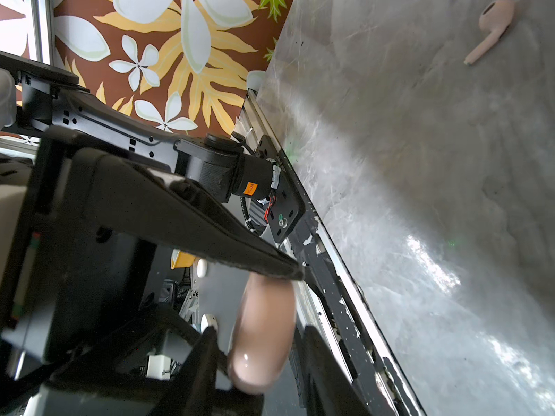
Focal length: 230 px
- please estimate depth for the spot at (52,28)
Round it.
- approx. 38 cm
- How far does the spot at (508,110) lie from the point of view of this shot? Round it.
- approx. 16 cm
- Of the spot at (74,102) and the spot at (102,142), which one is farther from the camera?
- the spot at (74,102)
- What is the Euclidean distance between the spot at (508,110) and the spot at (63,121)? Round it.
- approx. 46 cm
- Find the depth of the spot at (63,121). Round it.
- approx. 30 cm
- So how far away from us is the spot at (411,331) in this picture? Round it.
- approx. 18 cm
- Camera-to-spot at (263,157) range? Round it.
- approx. 42 cm
